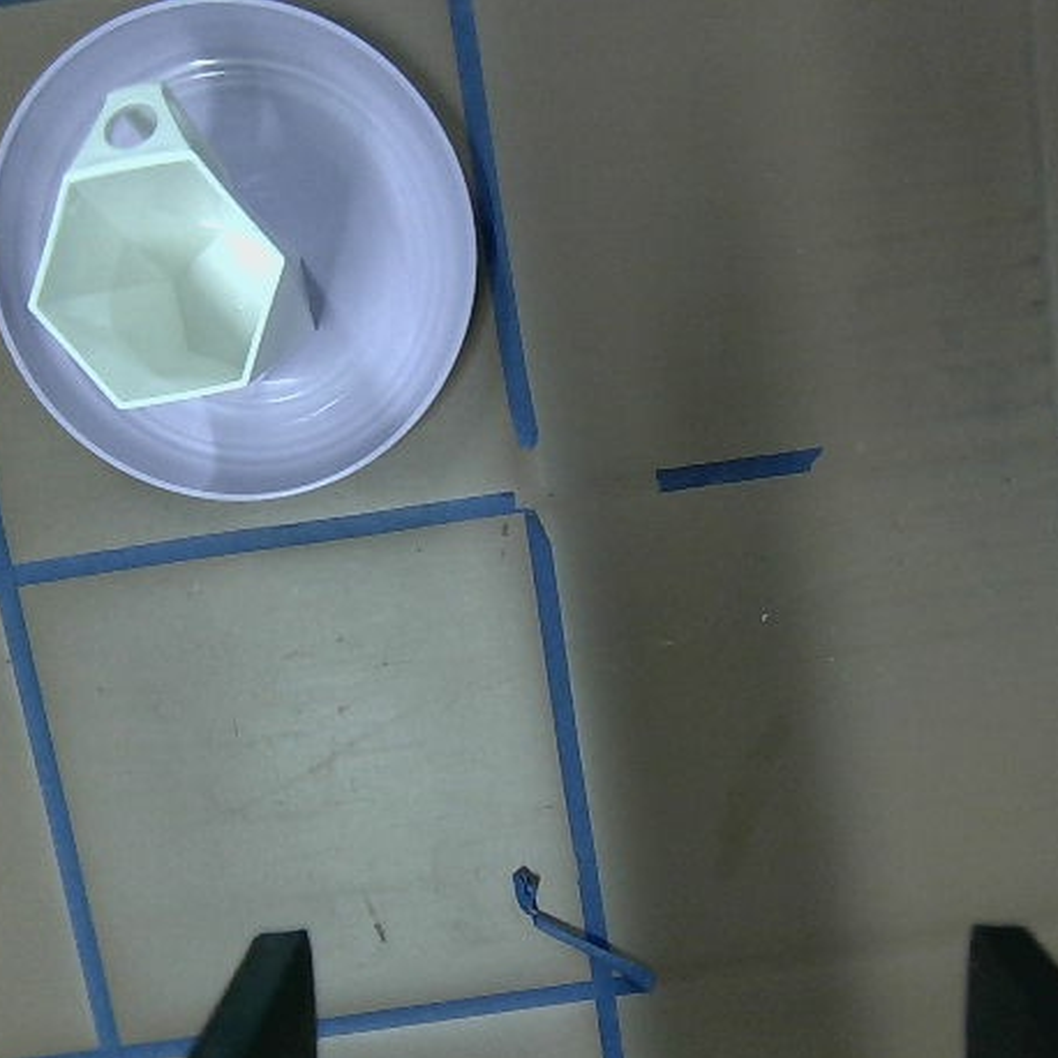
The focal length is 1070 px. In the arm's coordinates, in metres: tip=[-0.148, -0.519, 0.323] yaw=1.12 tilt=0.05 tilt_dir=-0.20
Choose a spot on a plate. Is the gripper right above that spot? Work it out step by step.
Plate: at (373, 276)
Spot straight below the gripper: (581, 570)
Error right in the image ≈ -0.090 m
Error up in the image ≈ 0.130 m
Image right, in the arm's axes = (cos(yaw), sin(yaw)) = (cos(1.12), sin(1.12)) = (0.436, 0.900)
Image up, in the arm's axes = (-sin(yaw), cos(yaw)) = (-0.900, 0.436)
Move = error right × image right + error up × image up = -0.090 × (0.436, 0.900) + 0.130 × (-0.900, 0.436) = (-0.156, -0.024) m
Goal = tip + move = (-0.148, -0.519) + (-0.156, -0.024) = (-0.304, -0.543) m
Length of the move = √((-0.156)² + (-0.024)²) = 0.158 m
Lined up (within 0.02 m)? 0.158 ≥ 0.02, so no
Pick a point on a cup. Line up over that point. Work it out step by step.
Cup: at (155, 285)
Spot straight below the gripper: (581, 570)
Error right in the image ≈ -0.176 m
Error up in the image ≈ 0.125 m
Image right, in the arm's axes = (cos(yaw), sin(yaw)) = (cos(1.12), sin(1.12)) = (0.436, 0.900)
Image up, in the arm's axes = (-sin(yaw), cos(yaw)) = (-0.900, 0.436)
Move = error right × image right + error up × image up = -0.176 × (0.436, 0.900) + 0.125 × (-0.900, 0.436) = (-0.189, -0.104) m
Goal = tip + move = (-0.148, -0.519) + (-0.189, -0.104) = (-0.337, -0.623) m
Length of the move = √((-0.189)² + (-0.104)²) = 0.216 m
Lined up before moving (within 0.02 m)? 0.216 ≥ 0.02, so no
